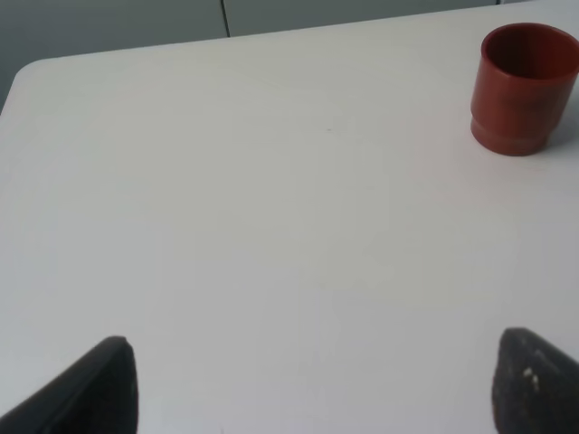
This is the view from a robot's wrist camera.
depth of pixel (417, 227)
[centimeters] Just the number.
Answer: 45.5
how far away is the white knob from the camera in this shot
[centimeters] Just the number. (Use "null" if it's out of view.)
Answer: null
